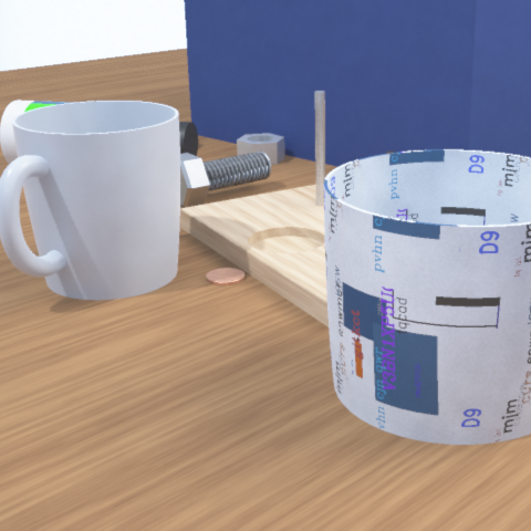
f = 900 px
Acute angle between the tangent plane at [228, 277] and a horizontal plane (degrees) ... 2
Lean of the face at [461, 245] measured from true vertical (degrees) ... 0
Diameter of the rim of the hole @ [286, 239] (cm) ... 4
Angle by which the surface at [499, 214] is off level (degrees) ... 89
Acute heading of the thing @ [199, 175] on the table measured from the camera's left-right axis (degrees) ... 34
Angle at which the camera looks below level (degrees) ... 21
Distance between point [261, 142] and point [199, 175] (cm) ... 11
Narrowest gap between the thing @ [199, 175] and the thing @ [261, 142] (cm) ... 5
